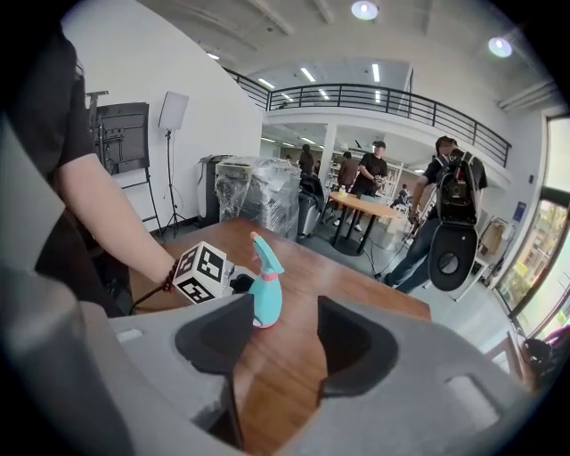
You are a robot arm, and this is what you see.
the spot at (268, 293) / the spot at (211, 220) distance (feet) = 5.4
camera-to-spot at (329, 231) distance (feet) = 7.3
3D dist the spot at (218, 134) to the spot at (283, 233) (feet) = 5.8
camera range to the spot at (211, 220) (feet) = 5.2
